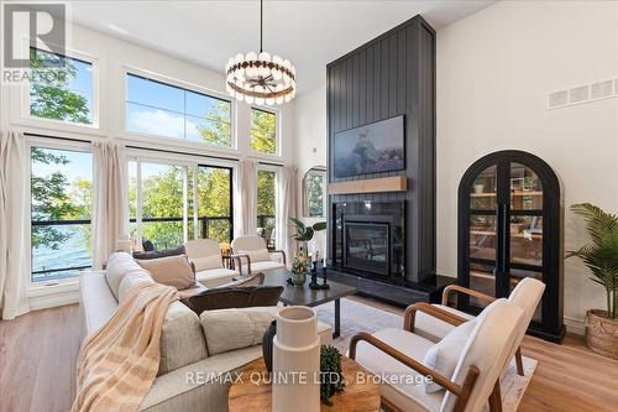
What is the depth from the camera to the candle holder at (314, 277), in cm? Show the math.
Edges: (312, 261), (316, 289)
True size across the line of sight: about 32.3 cm
Apparent size = sqrt((316 - 312)^2 + (289 - 261)^2) = 28 px
Focal length: about 280 px
Depth = focal length * true size / apparent size = 280 * 32.3 / 28 = 323.0 cm
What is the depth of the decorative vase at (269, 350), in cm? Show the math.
Edges: (273, 320), (268, 373)
True size across the line of sight: about 23.8 cm
Apparent size = sqrt((273 - 268)^2 + (373 - 320)^2) = 53 px
Depth = focal length * true size / apparent size = 280 * 23.8 / 53 = 125.7 cm
